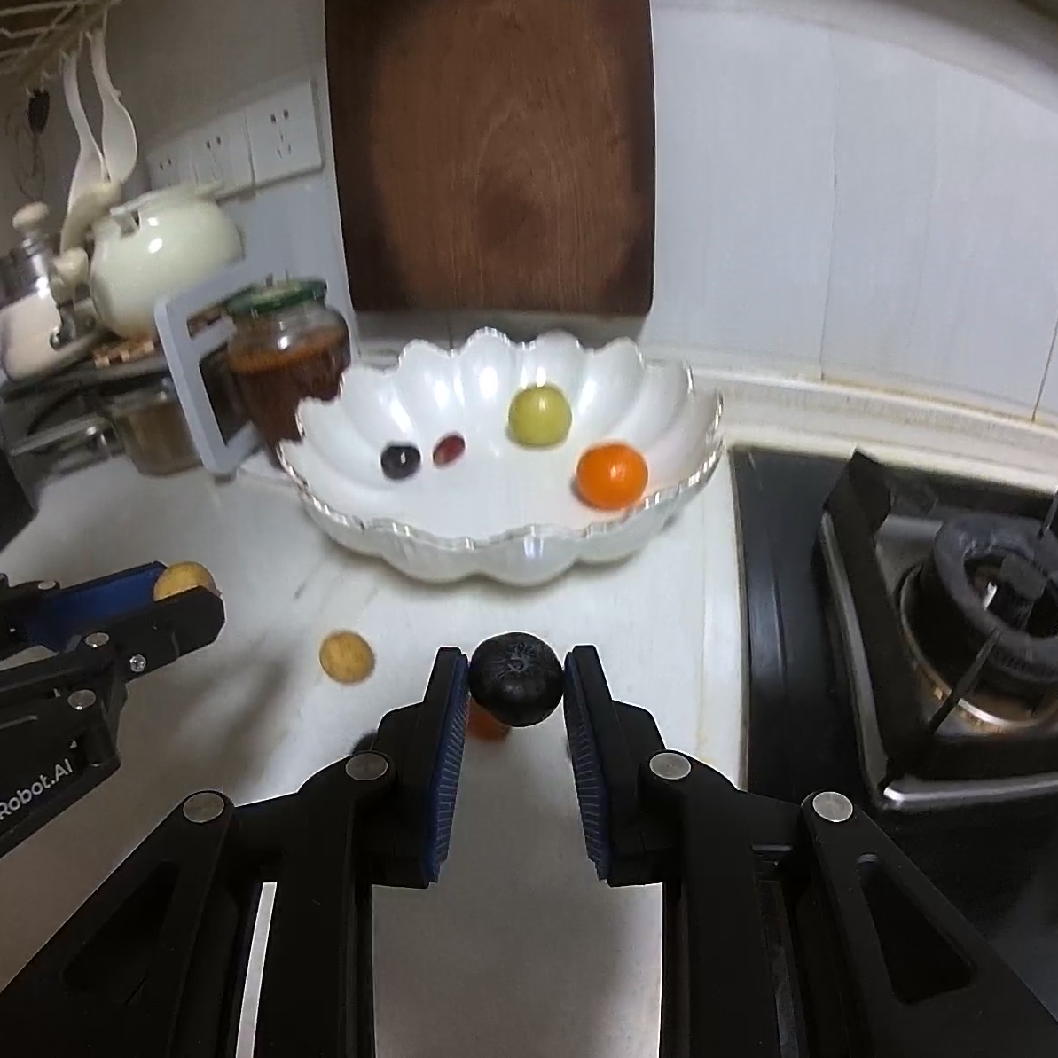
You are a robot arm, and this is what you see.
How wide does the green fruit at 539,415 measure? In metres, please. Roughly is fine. roughly 0.05 m
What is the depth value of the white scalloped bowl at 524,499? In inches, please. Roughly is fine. The camera is 14 in from the white scalloped bowl at 524,499.
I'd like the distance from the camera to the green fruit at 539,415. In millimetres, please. 395 mm from the camera.
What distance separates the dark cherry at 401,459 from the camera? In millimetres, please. I'd say 381 mm.
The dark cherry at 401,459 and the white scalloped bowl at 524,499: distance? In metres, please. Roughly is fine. I get 0.09 m.
